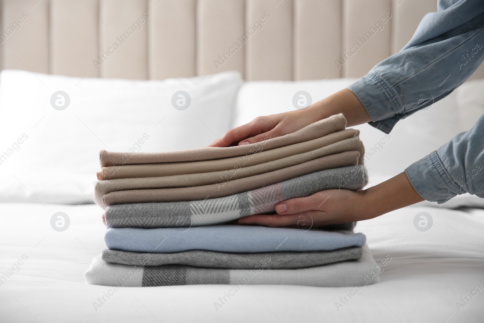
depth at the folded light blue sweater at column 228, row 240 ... 625 mm.
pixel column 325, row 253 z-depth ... 625 mm.
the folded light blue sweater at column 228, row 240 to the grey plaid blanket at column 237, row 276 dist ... 50 mm.
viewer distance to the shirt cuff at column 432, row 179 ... 695 mm.
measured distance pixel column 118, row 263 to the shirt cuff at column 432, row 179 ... 479 mm.
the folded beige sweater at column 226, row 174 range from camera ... 658 mm.
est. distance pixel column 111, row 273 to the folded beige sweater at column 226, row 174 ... 209 mm.
